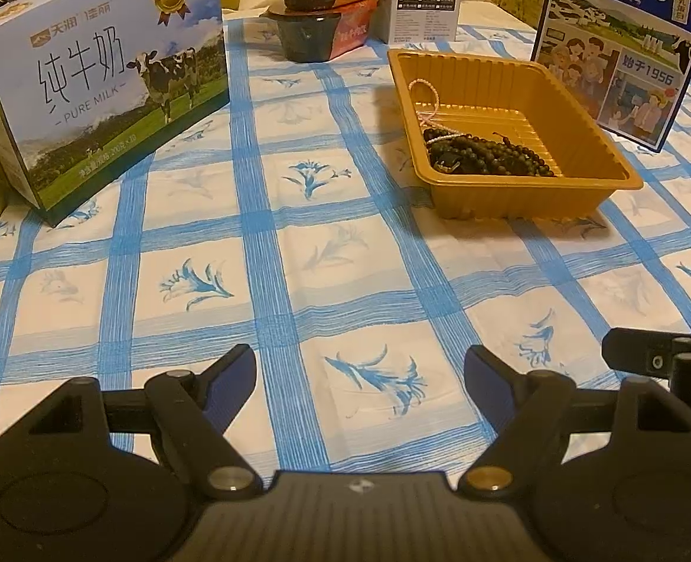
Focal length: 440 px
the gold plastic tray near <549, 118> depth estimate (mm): 452
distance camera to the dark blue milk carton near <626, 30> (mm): 408
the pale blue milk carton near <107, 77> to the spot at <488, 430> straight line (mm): 422
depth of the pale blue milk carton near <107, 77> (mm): 333
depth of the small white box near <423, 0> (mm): 610
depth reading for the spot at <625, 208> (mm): 393
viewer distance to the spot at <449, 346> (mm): 286
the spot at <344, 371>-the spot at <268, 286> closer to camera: spot at <344, 371>
